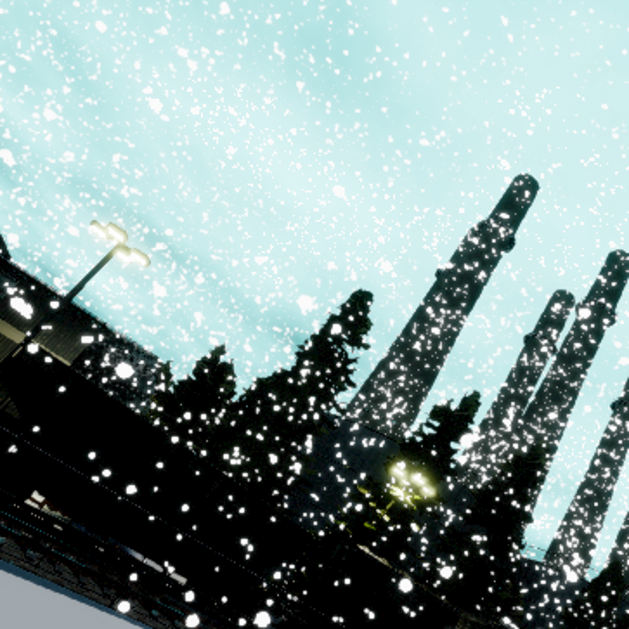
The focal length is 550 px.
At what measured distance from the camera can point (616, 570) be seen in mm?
32874

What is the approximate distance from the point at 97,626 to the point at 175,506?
885cm

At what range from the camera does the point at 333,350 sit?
111 feet

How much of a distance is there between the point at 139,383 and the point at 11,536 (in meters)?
25.5

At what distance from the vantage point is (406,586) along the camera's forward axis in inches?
255

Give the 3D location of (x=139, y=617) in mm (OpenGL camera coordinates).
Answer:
(-4231, -7639, -13706)

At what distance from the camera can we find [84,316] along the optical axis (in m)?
27.3

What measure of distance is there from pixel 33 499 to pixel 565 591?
3573cm

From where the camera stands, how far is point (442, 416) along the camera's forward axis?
2995 cm

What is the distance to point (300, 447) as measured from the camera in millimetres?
36668

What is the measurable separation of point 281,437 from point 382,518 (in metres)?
7.73

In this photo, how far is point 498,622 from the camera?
17929mm

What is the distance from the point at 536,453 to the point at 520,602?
902 cm

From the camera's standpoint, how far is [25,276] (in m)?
27.5

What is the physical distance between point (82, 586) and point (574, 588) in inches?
1486

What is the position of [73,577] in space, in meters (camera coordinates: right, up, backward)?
(-5.61, -6.43, -13.58)

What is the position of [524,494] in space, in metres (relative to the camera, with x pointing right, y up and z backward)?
(12.20, -10.57, -29.41)

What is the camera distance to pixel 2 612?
8311mm
